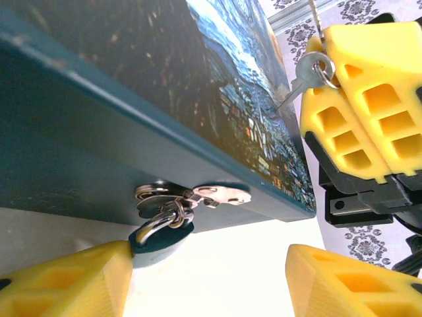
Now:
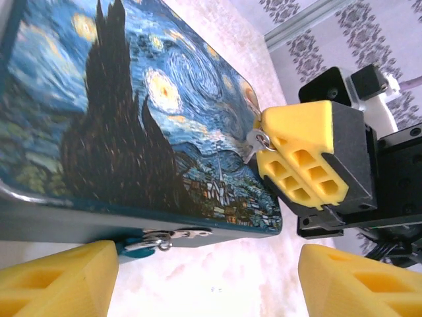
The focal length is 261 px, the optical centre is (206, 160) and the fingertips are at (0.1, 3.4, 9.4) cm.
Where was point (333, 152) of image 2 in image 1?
out of view
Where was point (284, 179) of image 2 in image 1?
[335, 138]
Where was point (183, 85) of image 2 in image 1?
out of view
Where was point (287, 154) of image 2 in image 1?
[355, 94]
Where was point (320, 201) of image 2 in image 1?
[386, 170]
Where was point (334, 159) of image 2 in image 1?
out of view
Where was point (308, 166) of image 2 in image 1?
[385, 113]
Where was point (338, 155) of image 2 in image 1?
out of view
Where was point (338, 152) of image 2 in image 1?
out of view
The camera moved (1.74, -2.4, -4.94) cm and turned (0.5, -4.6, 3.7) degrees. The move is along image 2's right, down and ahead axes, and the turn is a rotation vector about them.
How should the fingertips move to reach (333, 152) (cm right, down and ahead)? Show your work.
In image 1: out of view, so can't triangulate
Depth ≈ 12.7 cm
Right of the camera = (x − centre x) × depth / focal length = (333 − 206) × 12.7 / 261 = 6.2 cm
Down from the camera = (y − centre y) × depth / focal length = (152 − 160) × 12.7 / 261 = -0.4 cm
Offset = (right, down, depth) − fingertips = (6.2, -0.4, 12.7) − (0.1, 3.4, 9.4) = (6.1, -3.8, 3.3) cm
Between the fingers? no
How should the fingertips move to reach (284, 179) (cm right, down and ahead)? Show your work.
In image 1: (335, 138)
Lens distortion: small
Without the rotation = (335, 138) rotated by (-0.5, 4.6, -3.7) degrees = (360, 130)
Parallax in x = 360 − 284 = 76 px
Pixels from centre = 360 − 206 = 154 px
Depth = (focal length × move right − pixels from centre × move ahead) / parallax = (261 × 1.74 − 154 × (-4.94)) / 76 = (454.14 − (-760.76)) / 76 = 1214.9 / 76 = 16.0 cm
Right of the camera = (x − centre x) × depth / focal length = (284 − 206) × 16.0 / 261 = 4.8 cm
Down from the camera = (y − centre y) × depth / focal length = (179 − 160) × 16.0 / 261 = 1.2 cm
Offset = (right, down, depth) − fingertips = (4.8, 1.2, 16.0) − (0.1, 3.4, 9.4) = (4.7, -2.2, 6.6) cm
Between the fingers? no
